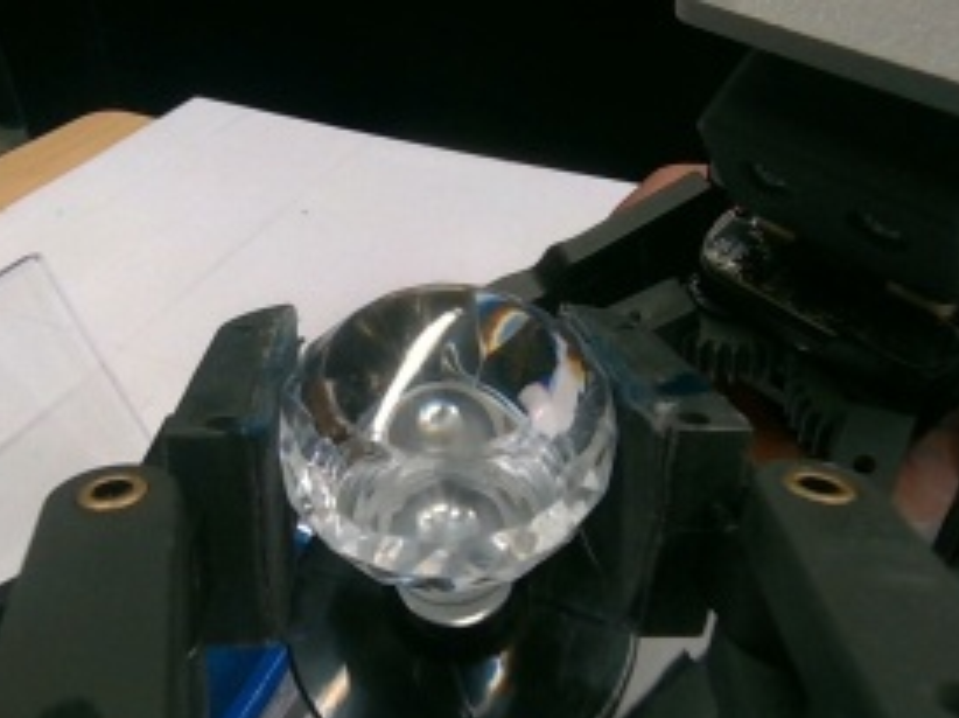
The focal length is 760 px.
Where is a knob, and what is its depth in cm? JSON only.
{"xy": [446, 443], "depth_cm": 8.0}
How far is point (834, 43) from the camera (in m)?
0.089
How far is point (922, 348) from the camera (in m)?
0.120
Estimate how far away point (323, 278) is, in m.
0.398
